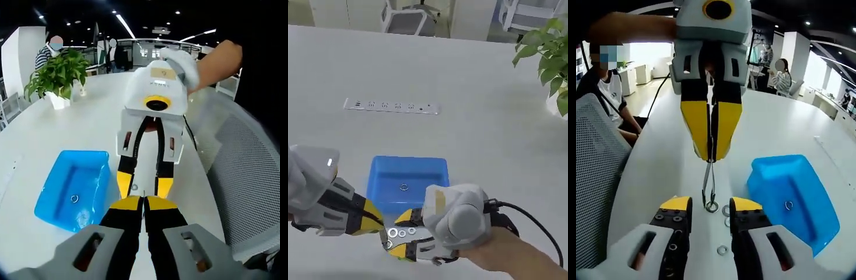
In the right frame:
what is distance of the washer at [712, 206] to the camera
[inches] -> About 6.3 in.
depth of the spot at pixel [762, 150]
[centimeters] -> Close to 26.8 cm.
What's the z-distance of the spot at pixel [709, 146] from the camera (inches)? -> Around 3.6 in.
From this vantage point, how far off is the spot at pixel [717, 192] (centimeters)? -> The camera is 18.0 cm from the spot at pixel [717, 192].
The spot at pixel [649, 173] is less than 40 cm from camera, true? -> Yes.
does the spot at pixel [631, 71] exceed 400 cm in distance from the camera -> No.
